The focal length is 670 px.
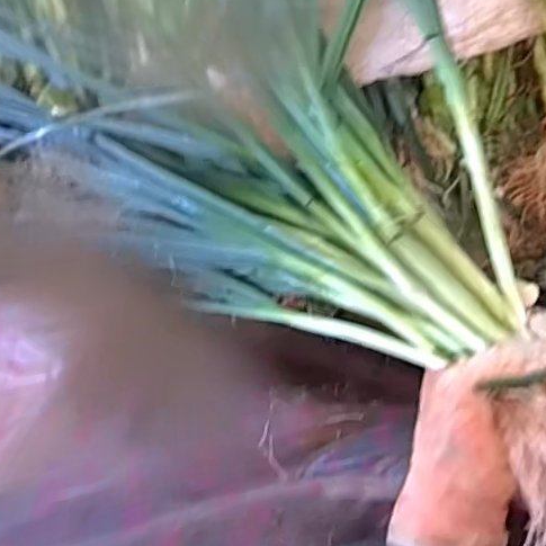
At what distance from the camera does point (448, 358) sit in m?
0.399

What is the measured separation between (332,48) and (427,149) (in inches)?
5.15

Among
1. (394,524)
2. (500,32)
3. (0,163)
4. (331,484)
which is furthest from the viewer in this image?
(0,163)

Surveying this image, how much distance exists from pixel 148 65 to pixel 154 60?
0.038ft

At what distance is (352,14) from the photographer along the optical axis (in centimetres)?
43.8

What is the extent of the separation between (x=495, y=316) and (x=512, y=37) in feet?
0.797

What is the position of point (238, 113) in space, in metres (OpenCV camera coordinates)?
(-0.025, -0.119, 0.490)

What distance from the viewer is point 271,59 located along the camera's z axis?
440mm

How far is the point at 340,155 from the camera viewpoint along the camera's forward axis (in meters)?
0.419

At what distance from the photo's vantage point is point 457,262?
1.328 ft

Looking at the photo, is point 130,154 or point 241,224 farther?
point 130,154

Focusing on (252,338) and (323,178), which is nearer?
(323,178)

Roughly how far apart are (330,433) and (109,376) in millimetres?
195

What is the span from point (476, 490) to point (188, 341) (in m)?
0.297

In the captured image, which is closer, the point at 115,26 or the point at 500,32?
the point at 500,32

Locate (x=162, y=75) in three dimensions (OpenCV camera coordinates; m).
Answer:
(-0.092, -0.166, 0.557)

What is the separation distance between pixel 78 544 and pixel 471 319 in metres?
0.260

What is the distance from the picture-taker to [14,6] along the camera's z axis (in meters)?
0.616

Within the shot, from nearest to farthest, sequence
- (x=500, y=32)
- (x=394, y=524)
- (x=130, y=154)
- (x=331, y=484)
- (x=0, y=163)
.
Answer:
1. (x=394, y=524)
2. (x=331, y=484)
3. (x=500, y=32)
4. (x=130, y=154)
5. (x=0, y=163)

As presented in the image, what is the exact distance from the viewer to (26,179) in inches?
24.70

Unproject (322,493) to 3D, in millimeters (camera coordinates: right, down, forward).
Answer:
(33, 138, 436)

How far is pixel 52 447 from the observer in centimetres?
48.9

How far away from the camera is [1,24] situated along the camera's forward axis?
2.032 ft
